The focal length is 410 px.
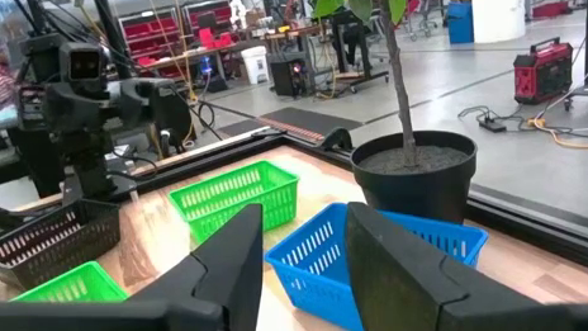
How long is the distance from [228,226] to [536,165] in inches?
106.70

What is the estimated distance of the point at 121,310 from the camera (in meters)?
0.04

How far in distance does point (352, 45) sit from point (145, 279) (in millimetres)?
4491

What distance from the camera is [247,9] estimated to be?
437.9 centimetres

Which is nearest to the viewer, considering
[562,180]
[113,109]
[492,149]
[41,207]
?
[113,109]

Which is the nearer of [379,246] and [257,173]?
[379,246]

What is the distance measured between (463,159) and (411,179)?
81 mm

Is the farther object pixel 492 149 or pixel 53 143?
pixel 492 149

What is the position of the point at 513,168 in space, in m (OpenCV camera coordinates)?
(1.252, 0.012, 2.432)

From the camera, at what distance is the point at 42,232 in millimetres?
565

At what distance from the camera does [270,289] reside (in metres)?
0.41

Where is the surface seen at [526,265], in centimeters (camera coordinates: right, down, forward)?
(20.6, 8.9, 38.2)

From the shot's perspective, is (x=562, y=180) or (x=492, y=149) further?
(x=492, y=149)

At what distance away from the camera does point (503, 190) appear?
7.260 ft

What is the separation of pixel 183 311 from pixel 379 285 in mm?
52

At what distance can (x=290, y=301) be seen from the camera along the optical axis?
1.271 ft

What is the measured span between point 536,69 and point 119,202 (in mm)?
3324

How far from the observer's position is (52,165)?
3.501 feet

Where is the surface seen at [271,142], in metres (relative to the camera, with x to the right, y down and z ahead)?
(-0.047, -0.048, 0.851)

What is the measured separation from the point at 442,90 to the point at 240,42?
213.8 centimetres

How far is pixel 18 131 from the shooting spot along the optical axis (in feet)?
3.37

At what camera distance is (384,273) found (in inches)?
3.12

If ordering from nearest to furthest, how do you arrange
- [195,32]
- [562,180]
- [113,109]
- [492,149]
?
[113,109]
[562,180]
[492,149]
[195,32]
